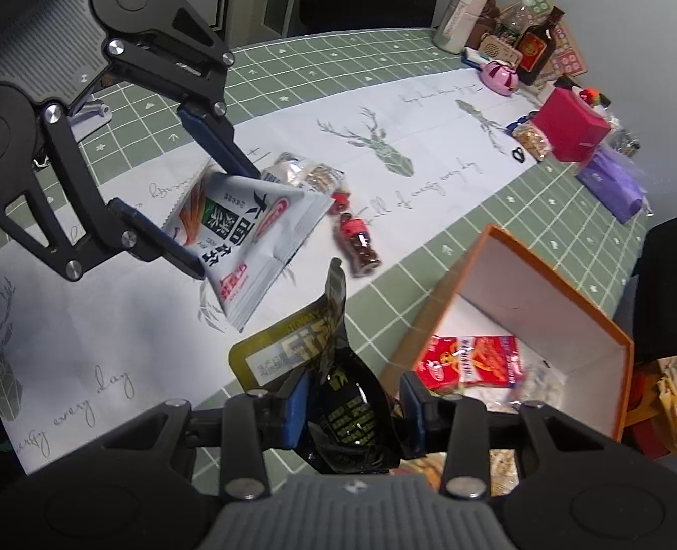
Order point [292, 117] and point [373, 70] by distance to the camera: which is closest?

Point [292, 117].

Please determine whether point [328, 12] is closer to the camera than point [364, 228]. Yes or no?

No.

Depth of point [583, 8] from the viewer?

About 0.632 metres.

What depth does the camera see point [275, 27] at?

About 1.705 metres.

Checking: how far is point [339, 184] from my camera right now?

About 0.431 metres.

